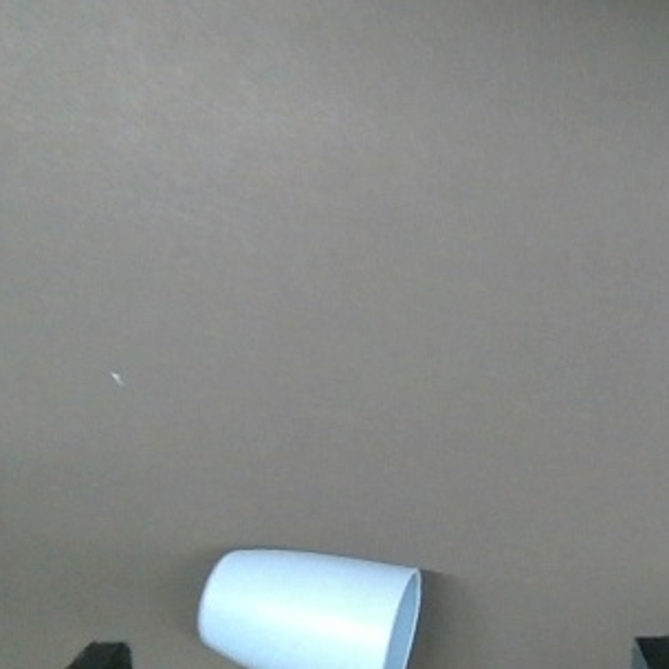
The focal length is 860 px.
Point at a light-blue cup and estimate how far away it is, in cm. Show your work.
Position in the image: (313, 630)
Edge pixels: (203, 593), (413, 646)
Apparent size = sqrt((413 - 203)^2 + (646 - 593)^2) = 217 px
True size ≈ 12.0 cm
Distance from the camera = focal length * true size / apparent size = 860 * 12.0 / 217 = 47.6 cm
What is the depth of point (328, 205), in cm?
49.2
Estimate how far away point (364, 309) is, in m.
0.493
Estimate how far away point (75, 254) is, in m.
0.506
